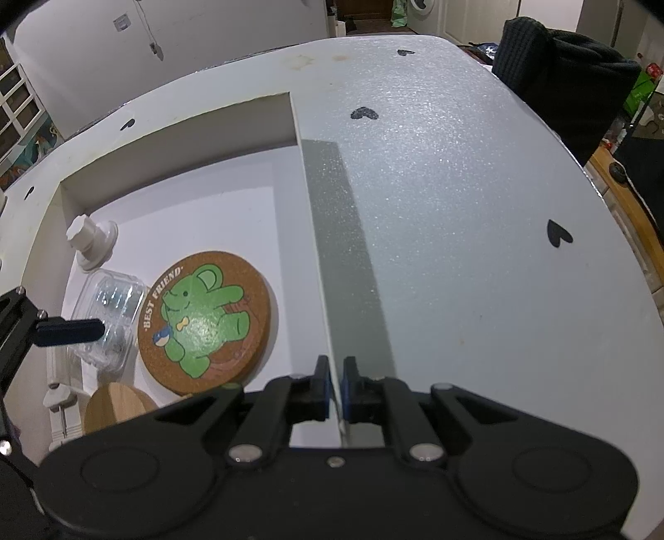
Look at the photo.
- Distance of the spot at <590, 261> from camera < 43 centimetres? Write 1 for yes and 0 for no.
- 1
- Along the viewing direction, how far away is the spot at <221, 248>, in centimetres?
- 21.3 centimetres
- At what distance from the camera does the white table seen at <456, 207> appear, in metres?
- 0.214 metres
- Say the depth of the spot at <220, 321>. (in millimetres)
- 178 millimetres
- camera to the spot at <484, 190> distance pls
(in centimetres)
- 22.1 centimetres
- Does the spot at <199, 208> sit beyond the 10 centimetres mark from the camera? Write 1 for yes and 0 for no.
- 1
